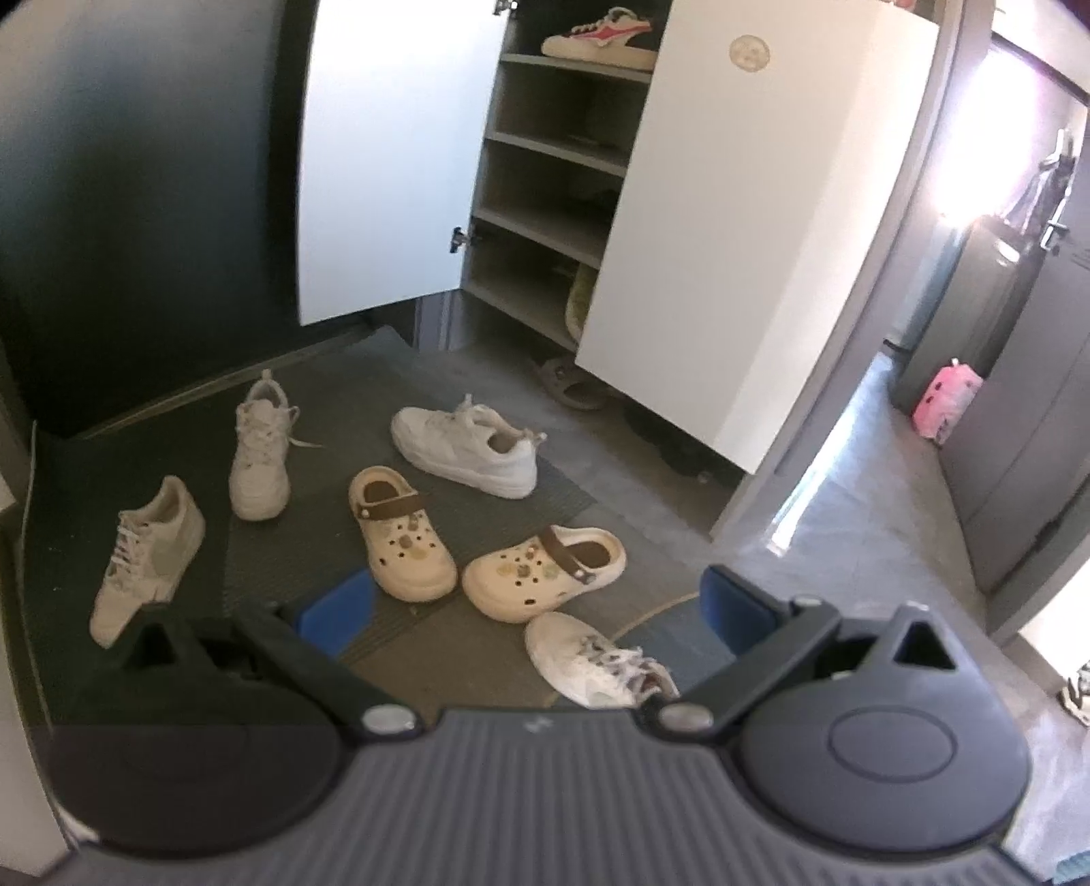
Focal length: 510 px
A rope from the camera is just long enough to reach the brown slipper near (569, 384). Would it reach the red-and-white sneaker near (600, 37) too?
Yes.
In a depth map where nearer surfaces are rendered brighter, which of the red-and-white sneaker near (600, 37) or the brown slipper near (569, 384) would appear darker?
The brown slipper.
